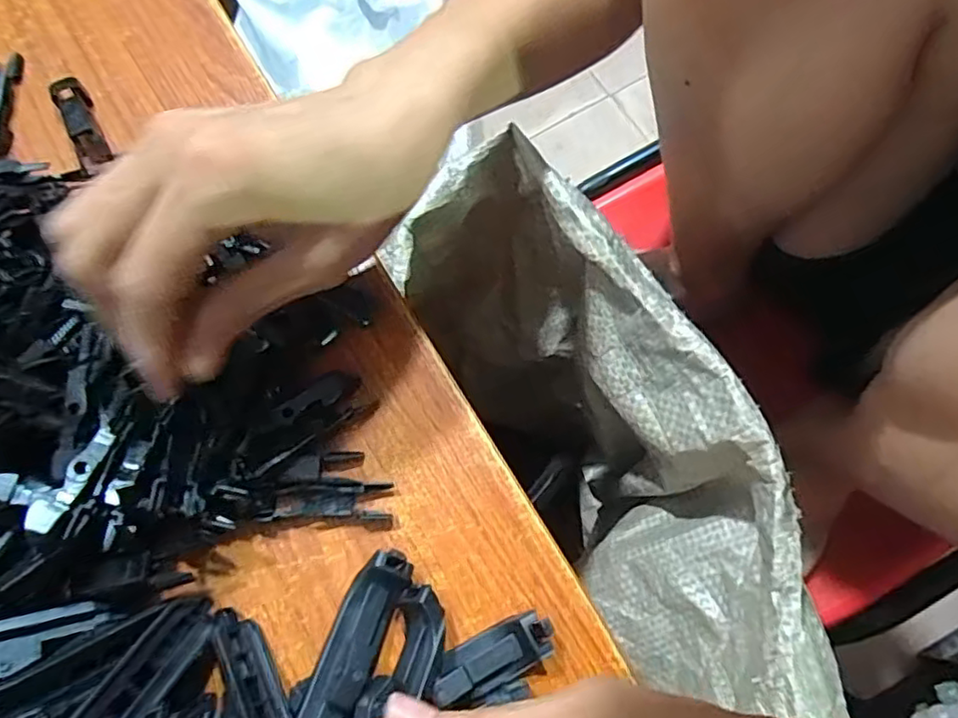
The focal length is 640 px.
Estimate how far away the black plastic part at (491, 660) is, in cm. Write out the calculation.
Endpoints: (431, 690), (553, 646)
Real span ~ 4.5 cm
Apparent span = sqrt((553 - 431)**2 + (690 - 646)**2) = 130 px
Depth = focal length * real span / apparent span = 640 * 4.5 / 130 = 22.2 cm
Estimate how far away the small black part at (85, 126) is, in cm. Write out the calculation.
Endpoints: (59, 79), (98, 171)
Real span ~ 4.6 cm
Apparent span = sqrt((98 - 59)**2 + (171 - 79)**2) = 100 px
Depth = focal length * real span / apparent span = 640 * 4.6 / 100 = 29.4 cm
